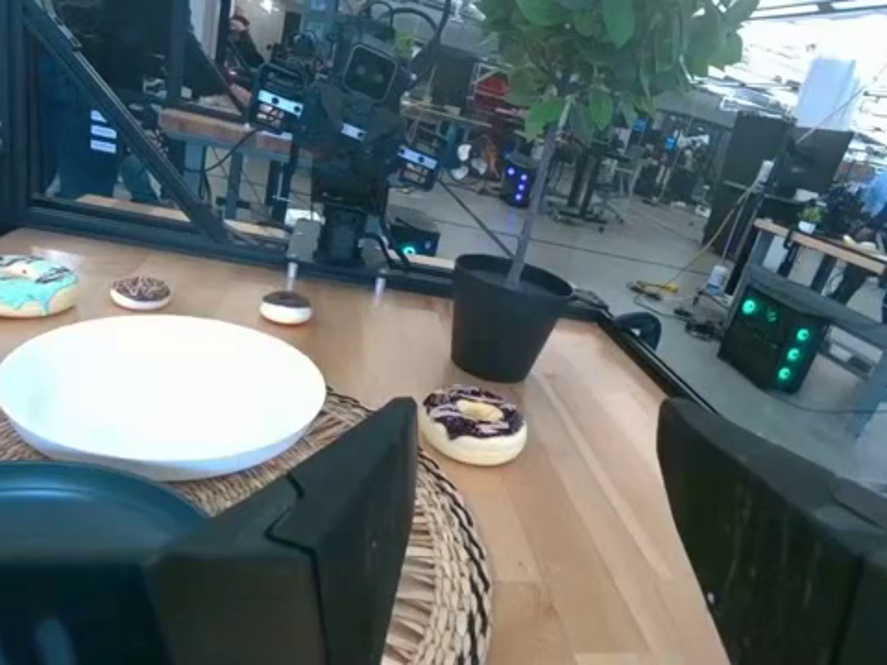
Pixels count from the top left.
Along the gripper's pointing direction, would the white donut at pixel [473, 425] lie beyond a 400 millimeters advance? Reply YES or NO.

NO

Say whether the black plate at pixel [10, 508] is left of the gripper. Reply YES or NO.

YES

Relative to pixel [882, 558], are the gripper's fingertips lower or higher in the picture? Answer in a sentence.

In the picture, the gripper's fingertips appear higher than pixel [882, 558].

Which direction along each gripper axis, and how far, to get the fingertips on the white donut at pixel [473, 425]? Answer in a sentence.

The hand-frame displacement from the fingertips to the white donut at pixel [473, 425] is 0.009 meters left, 0.162 meters down and 0.295 meters forward.

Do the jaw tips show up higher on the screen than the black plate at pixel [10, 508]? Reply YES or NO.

YES.

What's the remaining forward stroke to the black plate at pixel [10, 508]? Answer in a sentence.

To be level with the black plate at pixel [10, 508], the gripper must still advance 0.130 meters.

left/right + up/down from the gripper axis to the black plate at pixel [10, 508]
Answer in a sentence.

To line the gripper up with the black plate at pixel [10, 508] in its own frame, it should move 0.221 meters left and 0.114 meters down.

